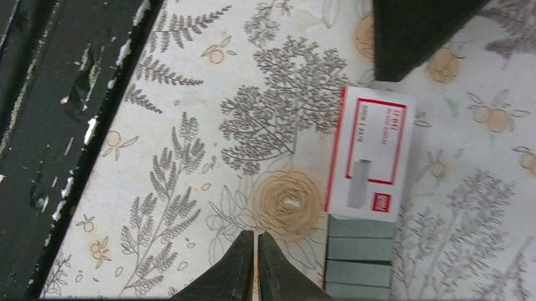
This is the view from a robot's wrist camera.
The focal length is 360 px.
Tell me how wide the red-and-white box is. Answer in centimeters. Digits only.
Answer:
3.9
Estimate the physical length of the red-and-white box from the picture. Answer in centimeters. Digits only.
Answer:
6.8
